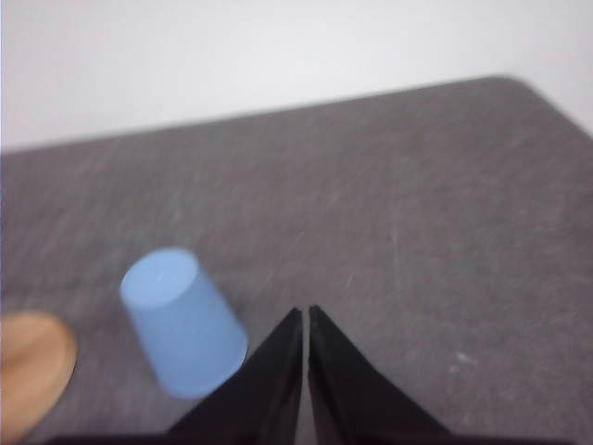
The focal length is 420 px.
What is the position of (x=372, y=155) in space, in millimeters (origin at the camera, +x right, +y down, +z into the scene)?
(98, -95, 601)

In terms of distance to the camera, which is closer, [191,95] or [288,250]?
[288,250]

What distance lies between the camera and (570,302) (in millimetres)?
378

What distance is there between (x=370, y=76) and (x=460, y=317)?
0.485m

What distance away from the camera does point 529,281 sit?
401mm

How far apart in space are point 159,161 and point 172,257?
38.1 centimetres

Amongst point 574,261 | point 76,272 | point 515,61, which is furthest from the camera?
point 515,61

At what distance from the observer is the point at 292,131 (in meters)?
0.692

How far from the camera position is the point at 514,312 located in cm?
37.8

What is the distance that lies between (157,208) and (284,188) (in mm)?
175

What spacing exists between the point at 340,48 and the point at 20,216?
0.548 meters

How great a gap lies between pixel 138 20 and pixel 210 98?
0.157m

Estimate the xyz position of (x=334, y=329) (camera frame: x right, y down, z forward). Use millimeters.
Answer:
(8, 28, 109)

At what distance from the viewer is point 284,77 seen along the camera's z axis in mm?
720

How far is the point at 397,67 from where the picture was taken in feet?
2.364

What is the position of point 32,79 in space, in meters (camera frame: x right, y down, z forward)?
(-0.451, -0.236, 0.698)

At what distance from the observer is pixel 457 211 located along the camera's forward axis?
0.488 meters

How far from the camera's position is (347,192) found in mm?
543

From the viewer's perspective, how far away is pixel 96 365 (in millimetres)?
391

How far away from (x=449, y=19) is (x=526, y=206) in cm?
36.5

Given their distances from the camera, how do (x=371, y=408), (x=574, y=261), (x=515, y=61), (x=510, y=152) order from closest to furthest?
(x=371, y=408) → (x=574, y=261) → (x=510, y=152) → (x=515, y=61)

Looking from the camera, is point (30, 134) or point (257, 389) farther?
point (30, 134)

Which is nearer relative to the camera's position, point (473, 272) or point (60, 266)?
point (473, 272)
